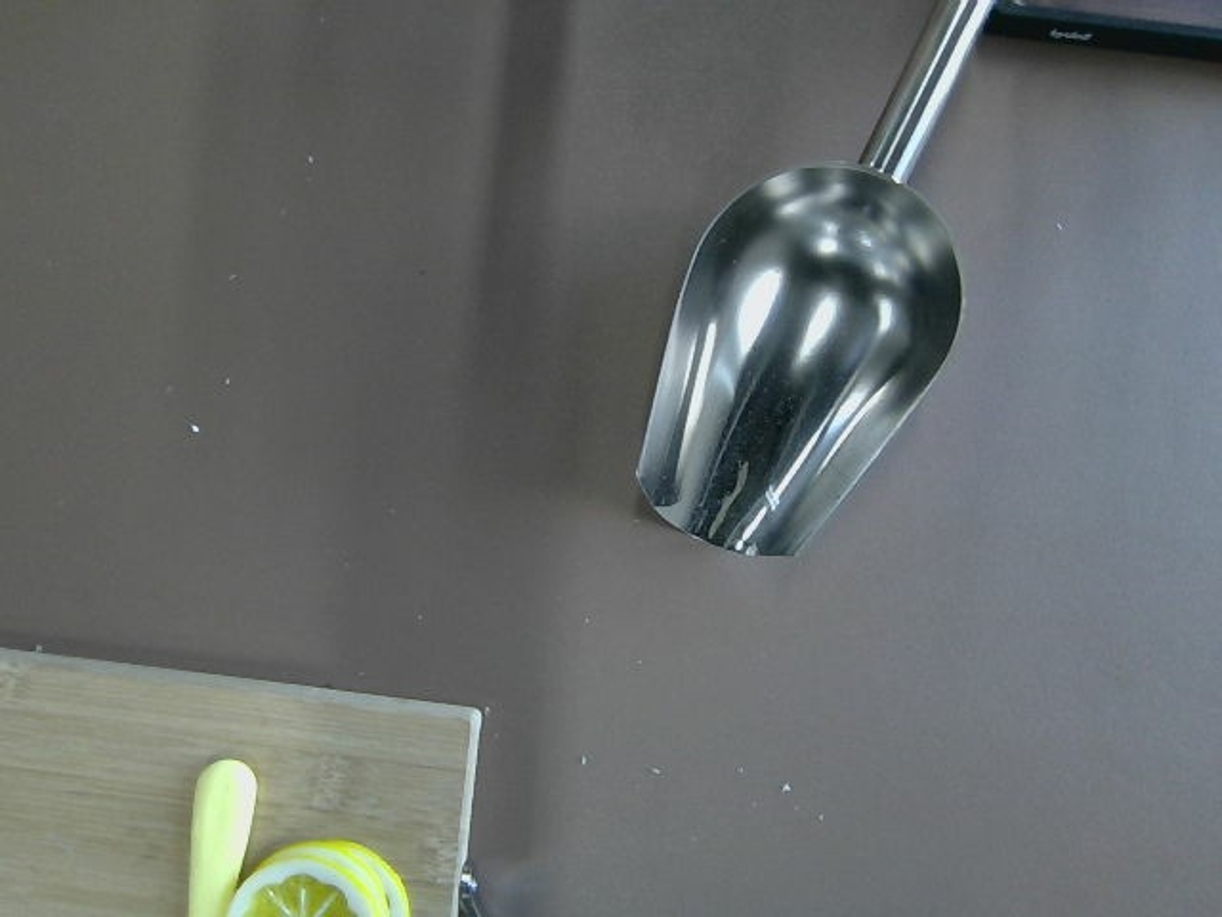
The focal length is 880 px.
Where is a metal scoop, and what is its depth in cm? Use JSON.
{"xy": [802, 365], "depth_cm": 32.9}
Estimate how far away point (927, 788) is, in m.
0.349
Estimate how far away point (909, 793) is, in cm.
34.9
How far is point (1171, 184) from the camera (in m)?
0.347
